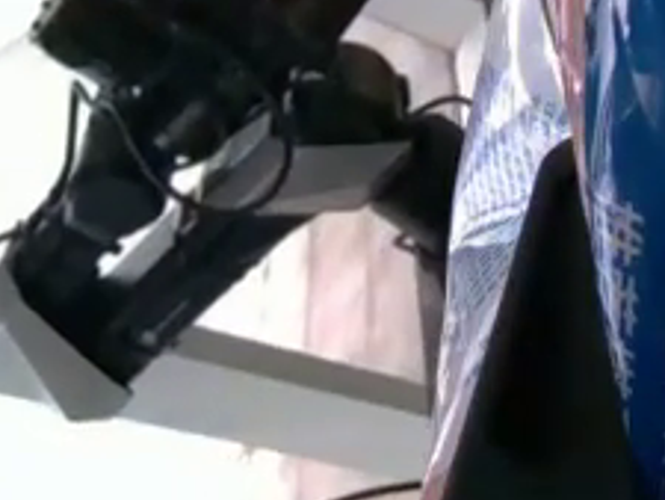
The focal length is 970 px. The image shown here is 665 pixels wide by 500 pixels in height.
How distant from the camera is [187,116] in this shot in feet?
2.072

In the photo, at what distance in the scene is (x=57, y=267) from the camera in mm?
749

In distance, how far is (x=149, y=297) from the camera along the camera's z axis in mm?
739

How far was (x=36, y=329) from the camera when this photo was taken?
0.769 m

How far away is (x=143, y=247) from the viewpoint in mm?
722

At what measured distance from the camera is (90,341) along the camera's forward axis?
0.774 metres

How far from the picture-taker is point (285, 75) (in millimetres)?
617

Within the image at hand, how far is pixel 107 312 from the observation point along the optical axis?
0.756 m

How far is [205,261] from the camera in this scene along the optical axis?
0.709 meters
